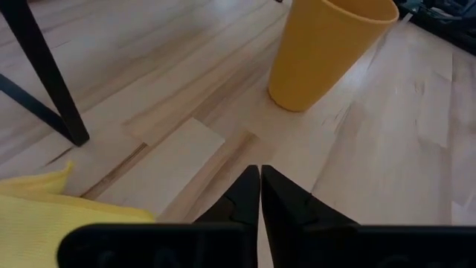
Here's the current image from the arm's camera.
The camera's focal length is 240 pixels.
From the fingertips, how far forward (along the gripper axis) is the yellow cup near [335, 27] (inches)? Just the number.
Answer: 4
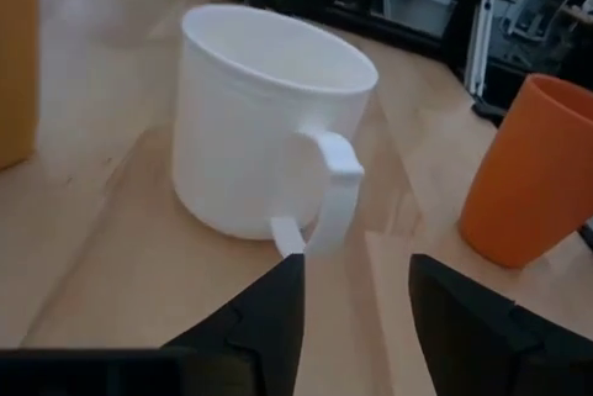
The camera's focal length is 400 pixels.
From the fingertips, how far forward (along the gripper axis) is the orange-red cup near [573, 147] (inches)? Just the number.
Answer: 4
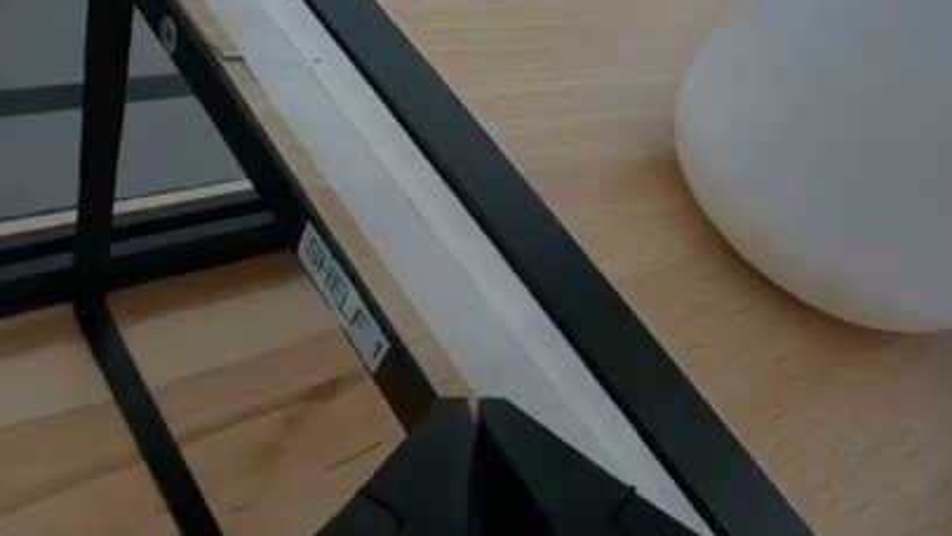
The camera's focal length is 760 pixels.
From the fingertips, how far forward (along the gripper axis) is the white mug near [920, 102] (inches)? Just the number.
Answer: 2
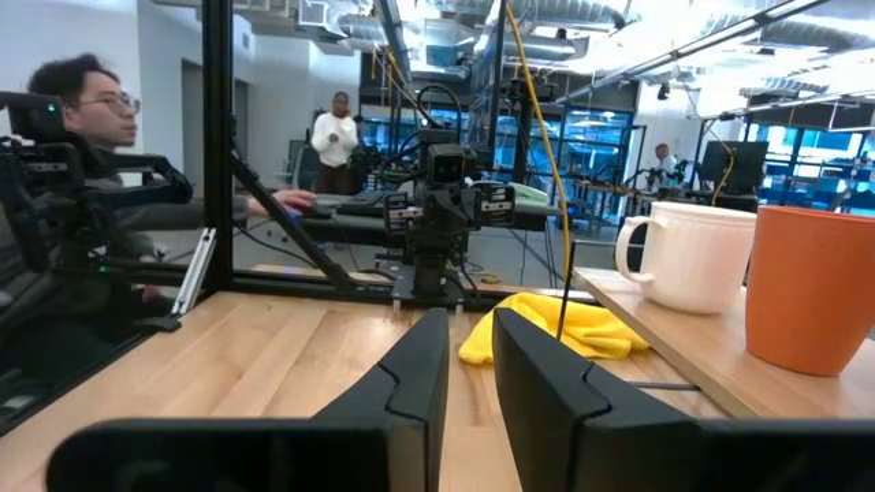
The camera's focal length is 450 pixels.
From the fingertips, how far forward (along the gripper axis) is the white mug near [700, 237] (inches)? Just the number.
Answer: 10
